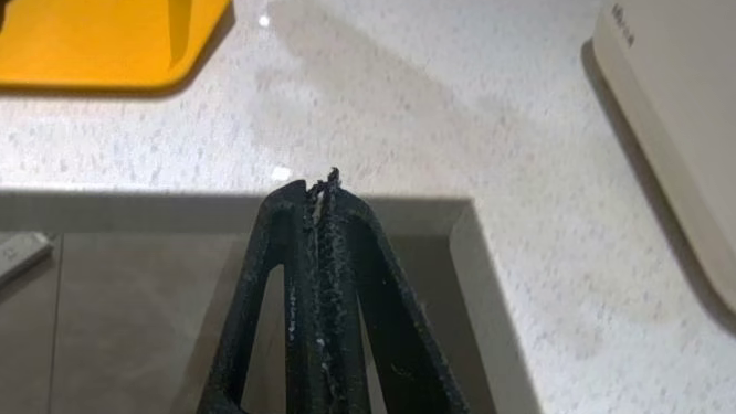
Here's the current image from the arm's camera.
Query: the depth at the surface at [430, 6]? Roughly is fine.
Result: 51 cm.
Query: the depth at the surface at [602, 371]? Roughly is fine.
Result: 36 cm.
Query: Find the real distance, not the image one, between the surface at [253, 51] and the surface at [602, 371]. Roughly is fine.
Result: 26 cm.
Query: Is the gap between the camera and the surface at [128, 18] smaller than 20 cm? (yes/no)
Result: No.
Query: Is the surface at [550, 170] nearer to the point the photo was taken from than the surface at [136, 144]? (yes/no)
Result: No.
Query: the camera and the surface at [253, 51] less than 70 cm apart? (yes/no)
Result: Yes.
Query: camera to the surface at [696, 320] distance pls
Roughly is fine.
Result: 40 cm.
